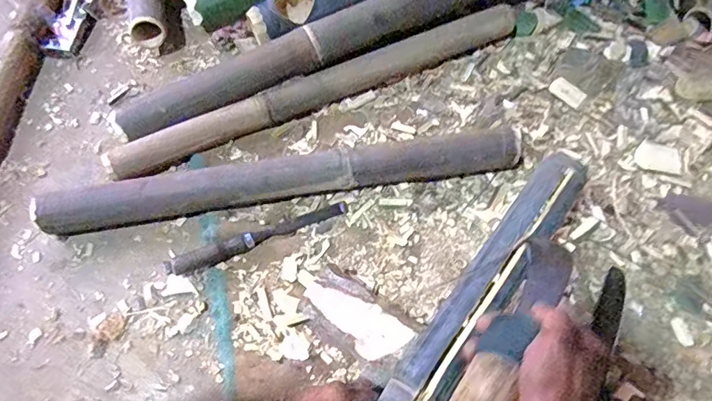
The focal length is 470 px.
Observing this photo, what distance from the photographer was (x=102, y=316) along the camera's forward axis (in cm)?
58.6

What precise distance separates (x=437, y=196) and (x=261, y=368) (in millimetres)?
329

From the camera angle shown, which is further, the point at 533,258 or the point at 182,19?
the point at 182,19

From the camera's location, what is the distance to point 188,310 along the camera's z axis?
59.2cm

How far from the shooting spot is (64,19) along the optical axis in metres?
0.79

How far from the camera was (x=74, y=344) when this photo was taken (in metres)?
0.57

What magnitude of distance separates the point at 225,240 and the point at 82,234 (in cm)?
20.4

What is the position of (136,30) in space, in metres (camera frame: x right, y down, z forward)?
(-0.343, -0.265, 0.729)

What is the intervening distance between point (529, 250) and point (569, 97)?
0.35 metres

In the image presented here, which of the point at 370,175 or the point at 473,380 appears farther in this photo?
the point at 370,175

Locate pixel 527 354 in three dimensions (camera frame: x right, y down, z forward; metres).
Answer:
(0.137, 0.123, 0.386)

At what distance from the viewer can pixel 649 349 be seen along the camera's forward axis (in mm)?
594

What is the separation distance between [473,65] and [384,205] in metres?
0.30

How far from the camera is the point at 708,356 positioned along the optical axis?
595 millimetres

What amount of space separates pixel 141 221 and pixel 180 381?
0.721 ft

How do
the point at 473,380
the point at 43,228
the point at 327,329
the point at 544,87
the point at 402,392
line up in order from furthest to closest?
1. the point at 544,87
2. the point at 43,228
3. the point at 327,329
4. the point at 402,392
5. the point at 473,380

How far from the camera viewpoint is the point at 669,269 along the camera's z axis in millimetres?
643

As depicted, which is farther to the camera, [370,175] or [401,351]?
[370,175]

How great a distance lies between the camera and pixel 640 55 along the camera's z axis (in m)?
0.78

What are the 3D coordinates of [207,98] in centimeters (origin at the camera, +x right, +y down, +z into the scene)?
(-21.9, -14.9, 68.6)

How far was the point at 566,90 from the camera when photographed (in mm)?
759

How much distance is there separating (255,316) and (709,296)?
0.58 metres

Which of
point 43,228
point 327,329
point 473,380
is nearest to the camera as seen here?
point 473,380
